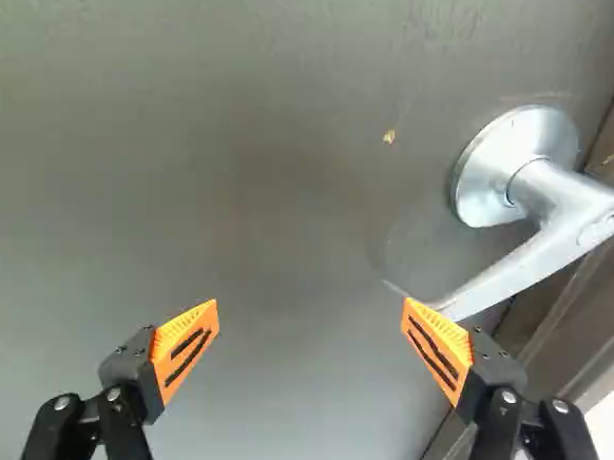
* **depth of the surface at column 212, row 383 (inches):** 10.6
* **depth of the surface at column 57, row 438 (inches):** 3.2
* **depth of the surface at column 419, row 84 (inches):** 6.2
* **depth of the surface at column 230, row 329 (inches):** 9.5
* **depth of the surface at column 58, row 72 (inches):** 5.5
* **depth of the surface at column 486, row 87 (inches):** 6.4
